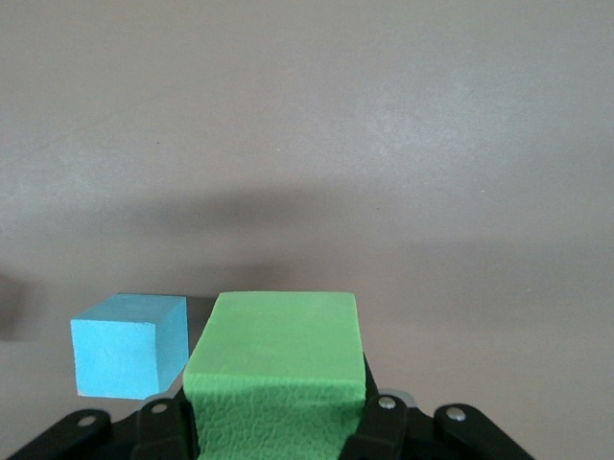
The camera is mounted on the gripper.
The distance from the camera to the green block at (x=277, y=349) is 12.6 centimeters.
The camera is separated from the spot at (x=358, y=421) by 11.4 centimeters.
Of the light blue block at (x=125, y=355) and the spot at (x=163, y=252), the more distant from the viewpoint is the spot at (x=163, y=252).
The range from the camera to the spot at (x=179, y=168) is 29.4 centimeters.
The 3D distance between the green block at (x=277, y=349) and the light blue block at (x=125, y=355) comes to 18.4 centimeters.
